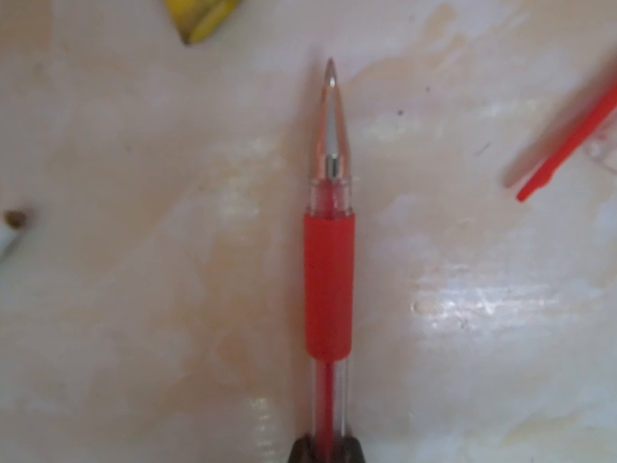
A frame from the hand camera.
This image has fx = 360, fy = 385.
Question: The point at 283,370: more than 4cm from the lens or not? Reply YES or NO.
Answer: YES

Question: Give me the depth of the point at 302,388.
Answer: Close to 0.090m.

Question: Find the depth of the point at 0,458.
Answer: I'd estimate 0.099m.

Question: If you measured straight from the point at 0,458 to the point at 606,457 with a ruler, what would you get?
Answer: I get 0.166m.

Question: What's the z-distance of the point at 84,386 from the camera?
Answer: 0.092m or so.

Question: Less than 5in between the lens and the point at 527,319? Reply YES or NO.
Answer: YES

